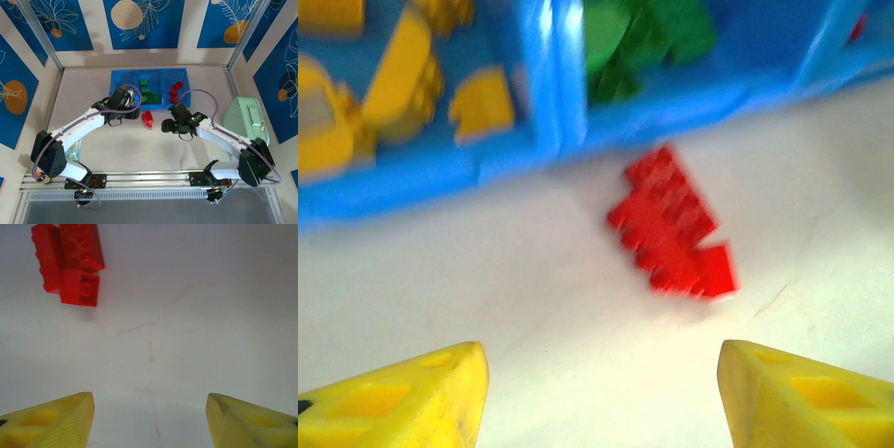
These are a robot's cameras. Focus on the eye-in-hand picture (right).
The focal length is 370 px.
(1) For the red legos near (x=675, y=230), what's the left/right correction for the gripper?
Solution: 4.4cm right
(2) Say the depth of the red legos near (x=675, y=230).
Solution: 21.6cm
